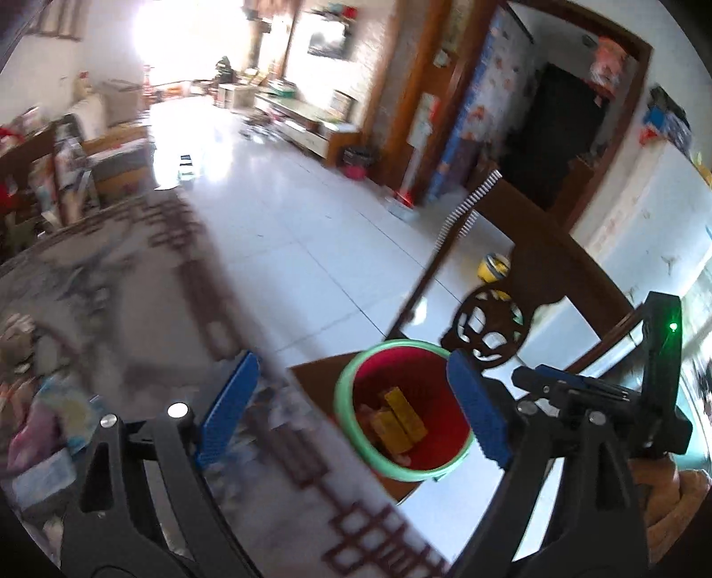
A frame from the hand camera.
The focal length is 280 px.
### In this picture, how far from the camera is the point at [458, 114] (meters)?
1.754

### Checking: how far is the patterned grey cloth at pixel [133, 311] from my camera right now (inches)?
11.3

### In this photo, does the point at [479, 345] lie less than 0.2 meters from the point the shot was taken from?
no

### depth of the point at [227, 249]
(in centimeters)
144.7

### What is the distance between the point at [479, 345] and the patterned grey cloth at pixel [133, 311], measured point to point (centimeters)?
63.0

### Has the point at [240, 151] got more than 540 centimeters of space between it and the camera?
no

